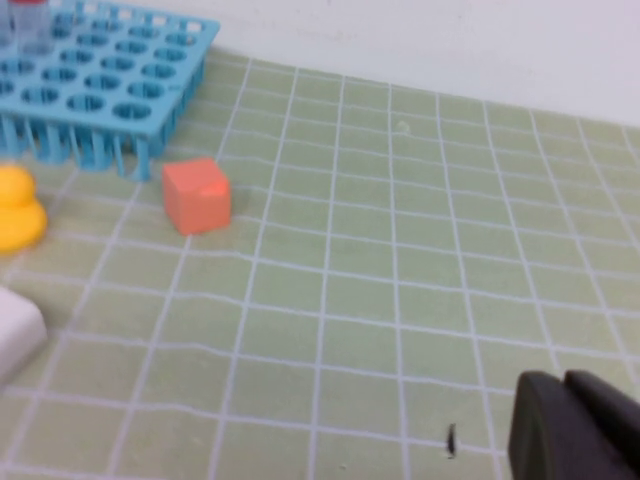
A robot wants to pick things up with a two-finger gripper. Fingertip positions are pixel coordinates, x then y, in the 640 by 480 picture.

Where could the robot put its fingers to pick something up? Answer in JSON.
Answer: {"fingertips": [[155, 218], [233, 198]]}

